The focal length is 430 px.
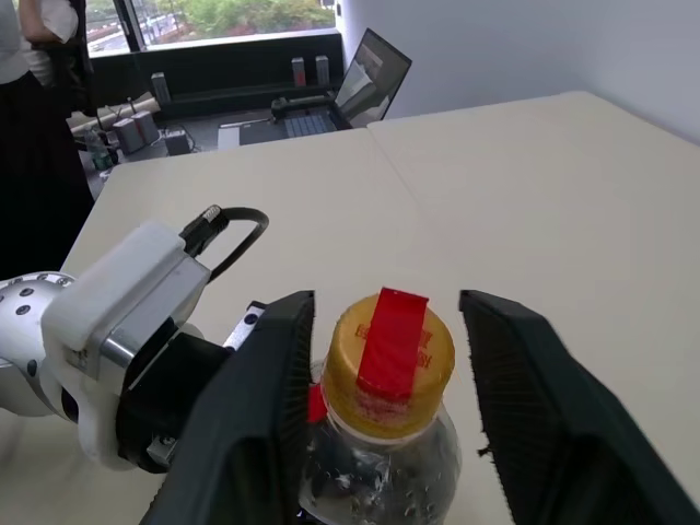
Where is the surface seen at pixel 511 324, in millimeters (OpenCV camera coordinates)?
(31, 11, 78)

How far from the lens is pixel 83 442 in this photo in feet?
0.550

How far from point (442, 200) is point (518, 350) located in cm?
42.5

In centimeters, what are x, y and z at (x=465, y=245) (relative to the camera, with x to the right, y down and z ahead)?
(11.7, -1.6, 41.5)

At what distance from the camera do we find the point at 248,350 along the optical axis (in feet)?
0.233

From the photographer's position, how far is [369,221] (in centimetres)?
46.2

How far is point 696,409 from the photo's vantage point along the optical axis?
26.6cm

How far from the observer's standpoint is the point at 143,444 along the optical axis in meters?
0.167

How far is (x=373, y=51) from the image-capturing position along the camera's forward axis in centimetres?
92.9

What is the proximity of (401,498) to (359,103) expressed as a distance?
0.929 meters

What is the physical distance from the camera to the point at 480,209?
0.460 meters

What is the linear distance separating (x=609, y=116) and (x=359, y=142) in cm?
36.6

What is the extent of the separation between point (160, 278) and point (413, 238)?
1.055ft

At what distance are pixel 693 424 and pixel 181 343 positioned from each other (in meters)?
0.299

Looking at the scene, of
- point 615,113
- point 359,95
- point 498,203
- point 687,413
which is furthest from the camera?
point 359,95

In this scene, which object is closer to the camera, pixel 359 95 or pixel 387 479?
pixel 387 479

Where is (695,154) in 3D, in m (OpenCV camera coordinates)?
(0.423, -0.129, 0.510)

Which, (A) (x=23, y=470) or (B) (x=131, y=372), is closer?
(B) (x=131, y=372)

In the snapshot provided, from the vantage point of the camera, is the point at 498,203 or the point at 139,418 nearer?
the point at 139,418

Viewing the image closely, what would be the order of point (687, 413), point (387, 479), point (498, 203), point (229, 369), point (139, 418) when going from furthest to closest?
point (498, 203) > point (687, 413) > point (139, 418) > point (387, 479) > point (229, 369)

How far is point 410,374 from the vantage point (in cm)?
8.9

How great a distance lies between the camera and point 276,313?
8.3 centimetres

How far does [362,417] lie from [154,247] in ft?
0.281
